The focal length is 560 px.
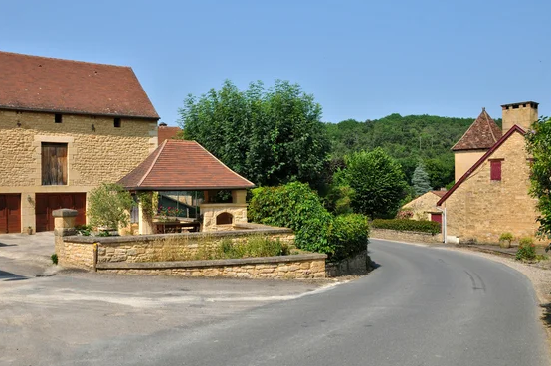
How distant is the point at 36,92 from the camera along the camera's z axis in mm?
26183

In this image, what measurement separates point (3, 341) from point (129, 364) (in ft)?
7.43

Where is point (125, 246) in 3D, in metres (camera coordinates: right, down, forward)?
(-3.96, 1.67, 14.95)

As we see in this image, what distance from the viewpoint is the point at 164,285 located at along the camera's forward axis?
44.0 ft

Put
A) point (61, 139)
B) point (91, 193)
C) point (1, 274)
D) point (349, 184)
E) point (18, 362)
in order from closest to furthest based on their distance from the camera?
point (18, 362) < point (1, 274) < point (91, 193) < point (61, 139) < point (349, 184)

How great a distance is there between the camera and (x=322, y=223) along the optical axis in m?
18.6

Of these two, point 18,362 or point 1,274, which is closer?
point 18,362

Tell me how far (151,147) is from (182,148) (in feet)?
21.0

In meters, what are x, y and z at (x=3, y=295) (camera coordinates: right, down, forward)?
(-5.47, 2.27, 11.37)

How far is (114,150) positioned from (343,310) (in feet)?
64.0

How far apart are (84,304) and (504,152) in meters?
29.0

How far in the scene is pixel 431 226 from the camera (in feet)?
126

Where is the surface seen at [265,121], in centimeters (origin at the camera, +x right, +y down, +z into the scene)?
(-55, -320, 2957)

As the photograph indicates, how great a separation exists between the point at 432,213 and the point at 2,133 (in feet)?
105

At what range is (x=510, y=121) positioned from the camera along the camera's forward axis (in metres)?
38.0

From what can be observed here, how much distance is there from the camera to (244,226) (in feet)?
68.3

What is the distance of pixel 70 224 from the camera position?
16.1 metres

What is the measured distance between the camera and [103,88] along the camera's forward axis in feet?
93.6

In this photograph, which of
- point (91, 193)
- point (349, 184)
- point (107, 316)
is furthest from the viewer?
point (349, 184)

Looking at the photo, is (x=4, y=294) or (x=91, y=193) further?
(x=91, y=193)

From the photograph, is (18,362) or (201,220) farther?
(201,220)

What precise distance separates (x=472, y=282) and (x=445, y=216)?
64.9 ft

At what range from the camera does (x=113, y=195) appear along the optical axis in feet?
58.0
